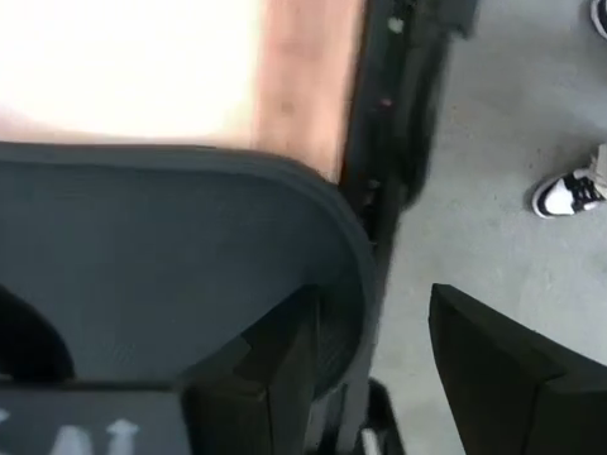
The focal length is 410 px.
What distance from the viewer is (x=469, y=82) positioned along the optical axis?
86.2cm

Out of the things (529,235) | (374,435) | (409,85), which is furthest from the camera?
(529,235)

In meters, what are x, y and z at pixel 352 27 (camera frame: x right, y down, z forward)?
(0.014, -0.056, 0.113)

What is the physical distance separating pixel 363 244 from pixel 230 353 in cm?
5.0

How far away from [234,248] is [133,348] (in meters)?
0.04

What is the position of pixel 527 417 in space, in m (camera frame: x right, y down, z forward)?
(0.034, 0.029, 0.058)

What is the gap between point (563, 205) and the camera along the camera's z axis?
879 millimetres

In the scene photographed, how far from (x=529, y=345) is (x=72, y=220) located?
0.362ft

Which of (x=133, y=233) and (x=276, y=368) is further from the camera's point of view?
(x=133, y=233)

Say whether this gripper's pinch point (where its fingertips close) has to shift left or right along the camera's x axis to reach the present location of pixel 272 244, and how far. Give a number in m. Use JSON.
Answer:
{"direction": "left", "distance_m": 0.028}

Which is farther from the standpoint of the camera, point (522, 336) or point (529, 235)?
point (529, 235)

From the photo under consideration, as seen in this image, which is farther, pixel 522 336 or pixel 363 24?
pixel 363 24

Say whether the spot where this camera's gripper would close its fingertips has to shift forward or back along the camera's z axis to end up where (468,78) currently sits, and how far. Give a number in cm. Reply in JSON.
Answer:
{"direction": "forward", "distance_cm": 75.1}

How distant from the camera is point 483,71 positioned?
854 mm

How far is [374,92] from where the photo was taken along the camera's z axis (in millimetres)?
114

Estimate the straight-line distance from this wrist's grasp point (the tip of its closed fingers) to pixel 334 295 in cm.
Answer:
1.2

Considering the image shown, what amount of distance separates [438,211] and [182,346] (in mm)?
896

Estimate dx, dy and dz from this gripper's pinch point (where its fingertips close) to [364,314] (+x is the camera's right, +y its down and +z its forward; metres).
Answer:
(-0.004, 0.003, 0.000)

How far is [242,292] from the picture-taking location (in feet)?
0.37

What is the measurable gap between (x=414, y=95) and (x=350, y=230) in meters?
0.04

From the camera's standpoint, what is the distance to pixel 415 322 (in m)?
1.02

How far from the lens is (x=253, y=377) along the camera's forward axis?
60mm

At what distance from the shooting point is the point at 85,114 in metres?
0.12

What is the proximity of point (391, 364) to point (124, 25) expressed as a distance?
1.06 meters

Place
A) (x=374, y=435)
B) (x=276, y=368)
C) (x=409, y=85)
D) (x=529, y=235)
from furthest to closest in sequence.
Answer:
(x=529, y=235), (x=374, y=435), (x=409, y=85), (x=276, y=368)

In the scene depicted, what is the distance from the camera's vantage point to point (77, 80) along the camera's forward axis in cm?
12.0

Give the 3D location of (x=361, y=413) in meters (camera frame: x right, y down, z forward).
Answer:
(0.021, 0.068, 0.146)
